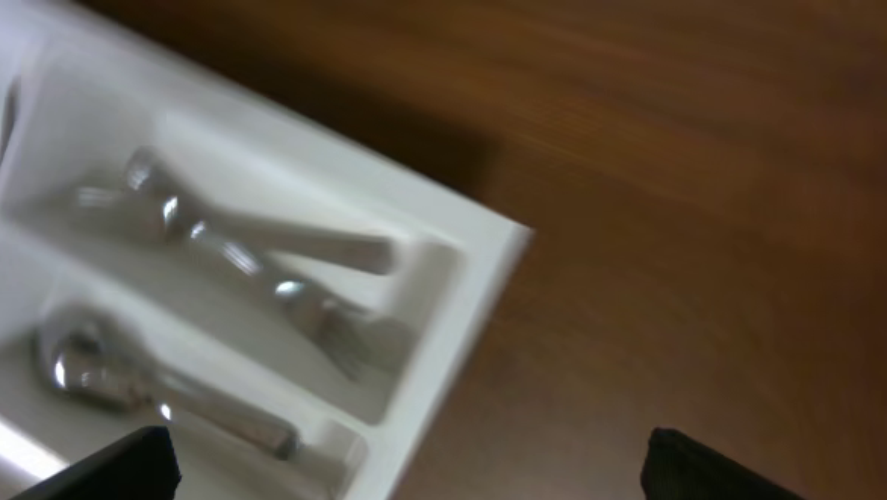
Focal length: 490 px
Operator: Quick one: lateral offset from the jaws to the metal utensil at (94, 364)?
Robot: Left: 0.193 m.
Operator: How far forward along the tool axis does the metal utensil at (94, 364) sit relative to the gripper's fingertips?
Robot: ~0.177 m.
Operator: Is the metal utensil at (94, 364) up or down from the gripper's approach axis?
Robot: Down.
